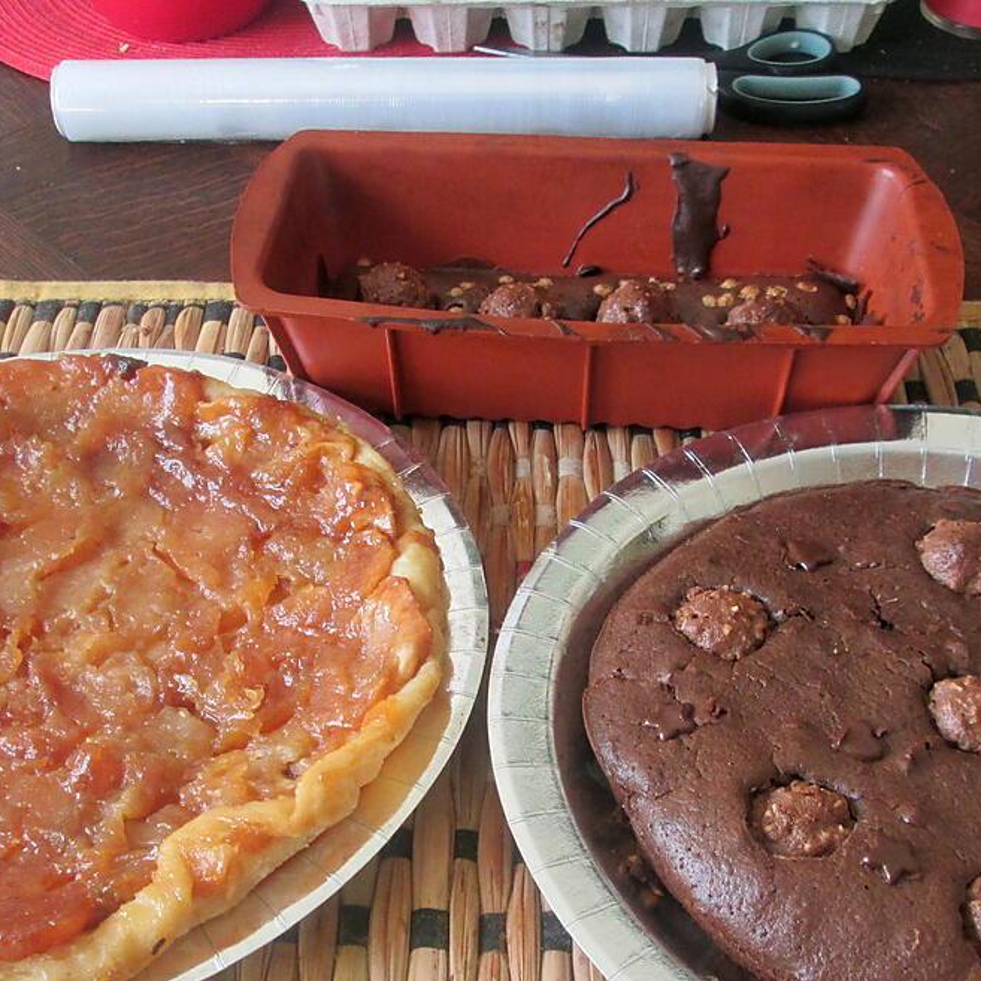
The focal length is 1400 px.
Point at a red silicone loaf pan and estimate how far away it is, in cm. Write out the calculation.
Location: (538, 227)
Endpoints: (230, 260), (962, 287)
Size in the image = sqrt((962 - 230)^2 + (287 - 260)^2) = 732 px
Real size: about 28.4 cm
Depth = focal length * real size / size in the image = 1400 * 28.4 / 732 = 54.3 cm
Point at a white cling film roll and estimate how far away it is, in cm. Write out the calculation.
Location: (378, 99)
Endpoints: (50, 99), (711, 93)
Size in the image = sqrt((711 - 50)^2 + (99 - 93)^2) = 661 px
Real size: about 29.5 cm
Depth = focal length * real size / size in the image = 1400 * 29.5 / 661 = 62.5 cm
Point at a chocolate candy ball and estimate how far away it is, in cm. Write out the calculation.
Location: (801, 818)
Endpoints: (747, 814), (851, 823)
Size in the image = sqrt((851 - 747)^2 + (823 - 814)^2) = 104 px
Real size: about 3.0 cm
Depth = focal length * real size / size in the image = 1400 * 3.0 / 104 = 40.4 cm
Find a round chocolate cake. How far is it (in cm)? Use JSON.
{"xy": [954, 771], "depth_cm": 41.0}
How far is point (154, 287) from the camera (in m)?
0.60
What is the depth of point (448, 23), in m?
0.68
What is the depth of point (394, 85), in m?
0.62
